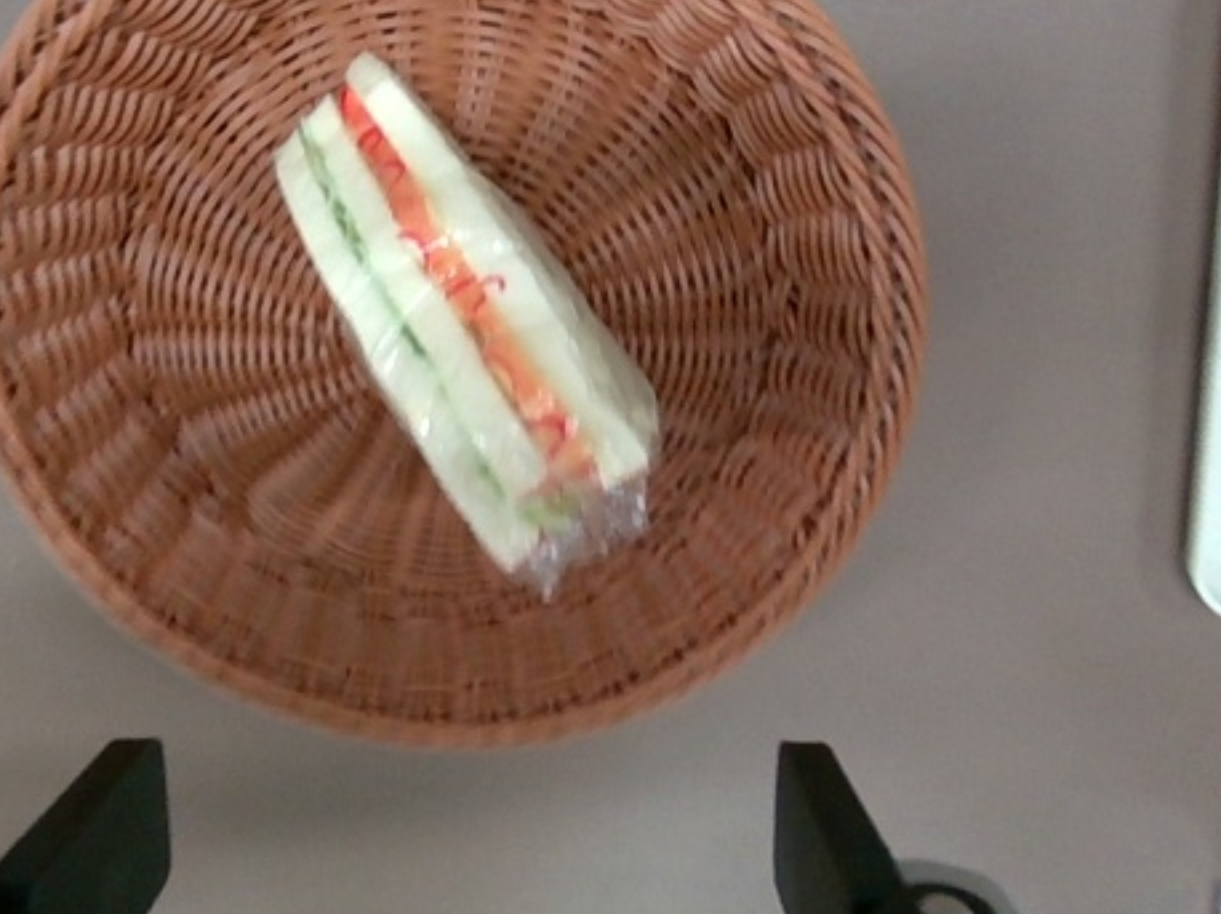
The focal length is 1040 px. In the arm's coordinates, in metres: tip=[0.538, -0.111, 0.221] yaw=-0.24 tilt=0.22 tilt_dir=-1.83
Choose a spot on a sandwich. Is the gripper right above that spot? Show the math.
Sandwich: at (465, 321)
Where the gripper would land: (505, 493)
Error right in the picture ≈ -0.010 m
Error up in the picture ≈ 0.034 m
Picture right, in the arm's axes = (cos(yaw), sin(yaw)) = (cos(-0.24), sin(-0.24)) = (0.971, -0.238)
Picture up, in the arm's axes = (-sin(yaw), cos(yaw)) = (0.238, 0.971)
Move = error right × picture right + error up × picture up = -0.010 × (0.971, -0.238) + 0.034 × (0.238, 0.971) = (-0.002, 0.035) m
New position = tip + move = (0.538, -0.111) + (-0.002, 0.035) = (0.536, -0.076) m
Length of the move = √((-0.002)² + 0.035²) = 0.035 m
Lined up (within 0.02 m)? 0.035 ≥ 0.02, so no
